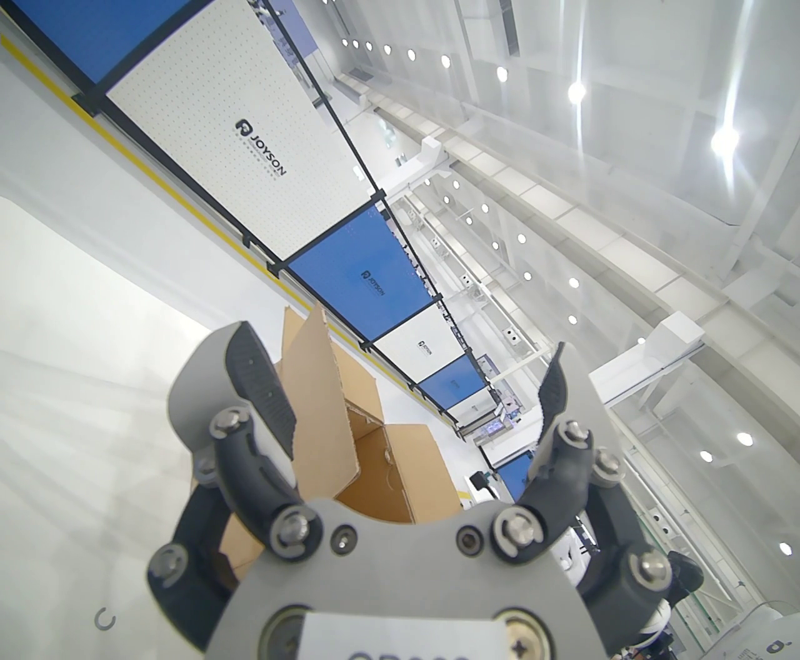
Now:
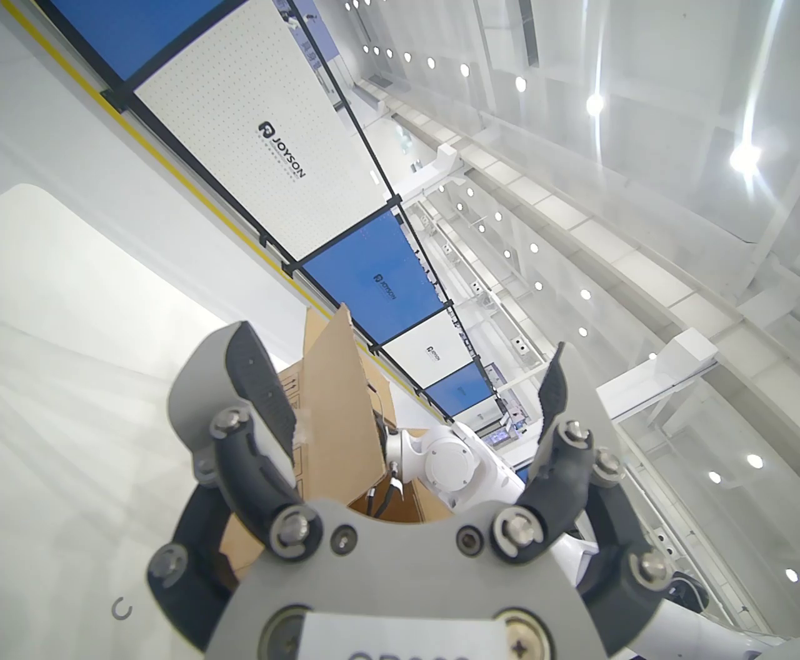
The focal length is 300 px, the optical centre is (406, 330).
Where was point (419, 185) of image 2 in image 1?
[404, 179]
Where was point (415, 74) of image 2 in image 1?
[396, 67]
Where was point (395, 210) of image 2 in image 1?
[380, 205]
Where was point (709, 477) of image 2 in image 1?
[701, 457]
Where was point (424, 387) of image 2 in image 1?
[417, 382]
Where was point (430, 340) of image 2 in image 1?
[421, 335]
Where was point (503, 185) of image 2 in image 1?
[488, 176]
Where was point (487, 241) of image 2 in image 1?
[475, 233]
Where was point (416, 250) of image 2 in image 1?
[404, 245]
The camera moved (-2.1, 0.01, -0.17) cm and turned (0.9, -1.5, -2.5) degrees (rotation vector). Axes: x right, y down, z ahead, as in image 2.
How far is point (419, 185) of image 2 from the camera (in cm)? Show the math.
Same point in image 1: (404, 179)
Lens distortion: small
With the camera's turn undone = (404, 179) rotated by (-0.9, 1.5, 2.5) degrees = (418, 185)
Shift in x = 418 - 419 = -1 px, too small to triangulate
Depth ≈ 908.7 cm
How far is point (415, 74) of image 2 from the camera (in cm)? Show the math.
Same point in image 1: (396, 67)
Lens distortion: too large to triangulate
Depth ≈ 1023.2 cm
